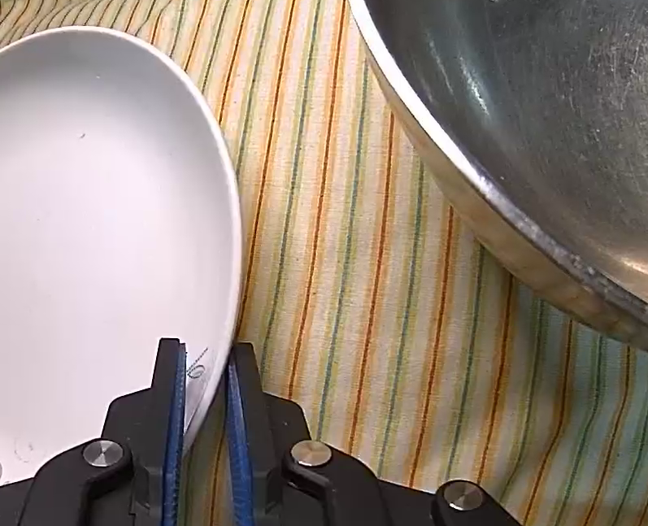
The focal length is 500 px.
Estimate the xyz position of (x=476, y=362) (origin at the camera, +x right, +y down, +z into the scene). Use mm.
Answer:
(39, 24, 120)

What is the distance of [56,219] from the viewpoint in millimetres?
152

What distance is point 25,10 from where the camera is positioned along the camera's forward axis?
19.6 centimetres

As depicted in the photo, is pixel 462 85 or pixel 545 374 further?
pixel 545 374

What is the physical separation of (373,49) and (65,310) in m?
0.129

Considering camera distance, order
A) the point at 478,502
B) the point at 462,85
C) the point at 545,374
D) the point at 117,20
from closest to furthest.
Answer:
the point at 478,502 < the point at 462,85 < the point at 545,374 < the point at 117,20

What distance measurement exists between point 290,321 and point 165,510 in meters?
0.070

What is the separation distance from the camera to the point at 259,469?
78mm

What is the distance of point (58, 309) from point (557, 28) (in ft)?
0.546

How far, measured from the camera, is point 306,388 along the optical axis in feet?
0.421

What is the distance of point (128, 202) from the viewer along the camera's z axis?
5.69 inches

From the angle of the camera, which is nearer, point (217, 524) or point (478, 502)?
point (478, 502)

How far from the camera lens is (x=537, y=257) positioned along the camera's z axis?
0.060 metres

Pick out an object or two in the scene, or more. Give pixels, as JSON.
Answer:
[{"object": "steel bowl", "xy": [627, 39]}]

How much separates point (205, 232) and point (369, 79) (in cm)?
6.6

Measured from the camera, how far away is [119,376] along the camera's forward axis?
137mm

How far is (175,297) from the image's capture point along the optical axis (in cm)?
13.4

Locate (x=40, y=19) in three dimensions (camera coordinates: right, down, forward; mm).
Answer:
(-128, -116, 188)
